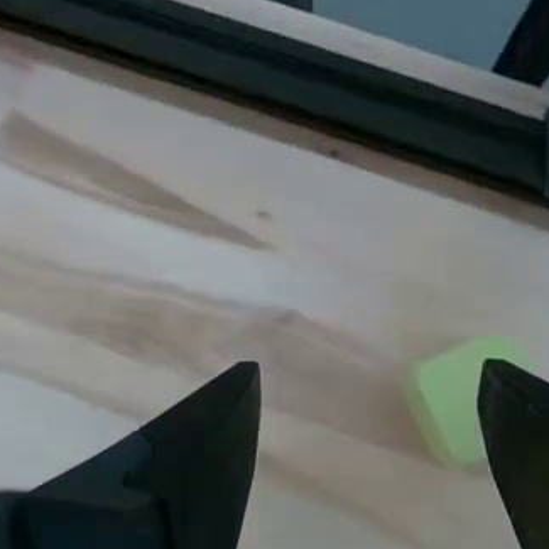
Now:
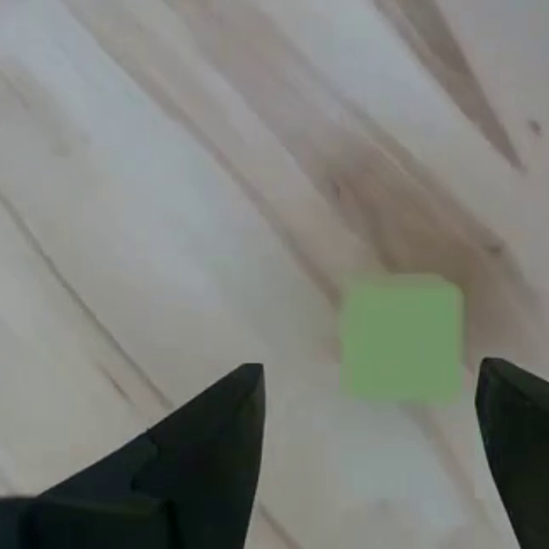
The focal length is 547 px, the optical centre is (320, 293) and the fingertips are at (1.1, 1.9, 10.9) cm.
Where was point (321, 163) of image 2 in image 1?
[114, 332]
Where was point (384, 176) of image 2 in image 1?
[169, 314]
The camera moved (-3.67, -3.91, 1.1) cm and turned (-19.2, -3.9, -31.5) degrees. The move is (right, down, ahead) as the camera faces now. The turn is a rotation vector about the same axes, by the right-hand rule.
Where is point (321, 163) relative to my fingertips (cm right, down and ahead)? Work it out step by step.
Same point in image 1: (114, 332)
Lens distortion: small
With the camera's turn undone = (114, 332) rotated by (19.2, 3.9, 31.5) degrees = (203, 45)
Disparity in x = 203 - 321 = -118 px
Pixels from centre = 203 - 320 = -117 px
Depth = (focal length · move right - pixels from centre · move ahead) / disparity = (547 · (-3.67) - (-117) · 1.1) / (-118) = (-2007.49 - (-128.7)) / (-118) = -1878.79 / (-118) = 15.9 cm
Right of the camera = (x - centre x) · depth / focal length = (321 - 320) · 15.9 / 547 = 0.0 cm
Down from the camera = (y - centre y) · depth / focal length = (163 - 293) · 15.9 / 547 = -3.8 cm
Offset = (right, down, depth) - fingertips = (0.0, -3.8, 15.9) - (1.1, 1.9, 10.9) = (-1.1, -5.7, 5.0) cm
Between the fingers? no
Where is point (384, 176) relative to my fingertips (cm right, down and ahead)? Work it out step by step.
Same point in image 1: (169, 314)
Lens distortion: small
With the camera's turn undone = (169, 314) rotated by (19.2, 3.9, 31.5) degrees = (261, 58)
Disparity in x = 261 - 384 = -123 px
Pixels from centre = 261 - 320 = -59 px
Depth = (focal length · move right - pixels from centre · move ahead) / disparity = (547 · (-3.67) - (-59) · 1.1) / (-123) = (-2007.49 - (-64.9)) / (-123) = -1942.59 / (-123) = 15.8 cm
Right of the camera = (x - centre x) · depth / focal length = (384 - 320) · 15.8 / 547 = 1.8 cm
Down from the camera = (y - centre y) · depth / focal length = (176 - 293) · 15.8 / 547 = -3.4 cm
Offset = (right, down, depth) - fingertips = (1.8, -3.4, 15.8) - (1.1, 1.9, 10.9) = (0.7, -5.3, 4.9) cm
Between the fingers? no
